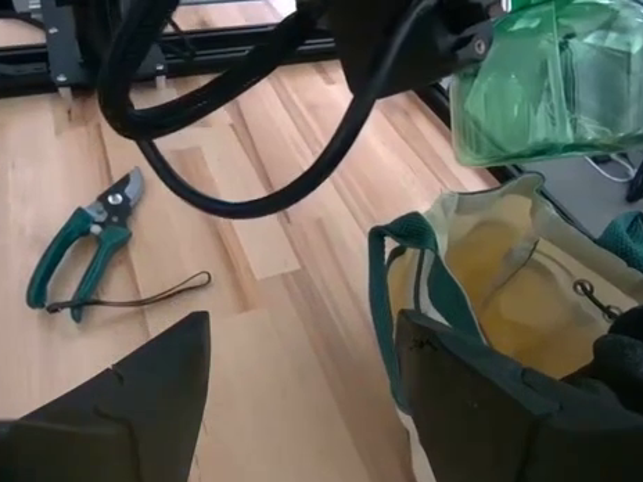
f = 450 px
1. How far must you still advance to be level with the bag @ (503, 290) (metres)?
about 0.181 m
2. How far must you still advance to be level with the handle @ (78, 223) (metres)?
about 0.261 m
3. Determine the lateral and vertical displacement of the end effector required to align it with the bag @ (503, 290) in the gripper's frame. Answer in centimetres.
15.2 cm to the right, 7.6 cm down
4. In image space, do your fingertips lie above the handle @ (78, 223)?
no
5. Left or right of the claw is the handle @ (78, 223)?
left
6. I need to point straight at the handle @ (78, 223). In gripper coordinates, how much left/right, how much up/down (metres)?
0.165 m to the left, 0.054 m down
